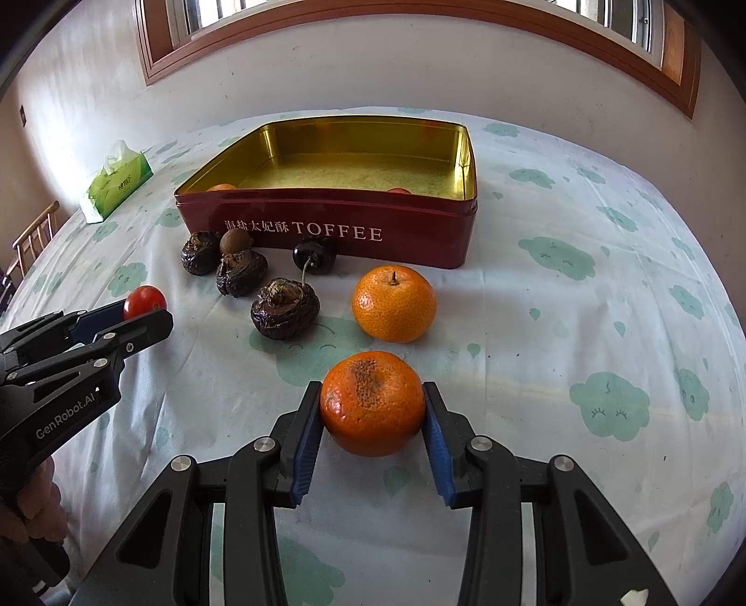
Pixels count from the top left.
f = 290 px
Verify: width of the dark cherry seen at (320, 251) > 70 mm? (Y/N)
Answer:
N.
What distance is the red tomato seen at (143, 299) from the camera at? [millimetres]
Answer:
136 mm.
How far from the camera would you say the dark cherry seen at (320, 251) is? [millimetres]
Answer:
170 mm.
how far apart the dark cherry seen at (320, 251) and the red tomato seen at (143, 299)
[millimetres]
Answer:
118 mm.
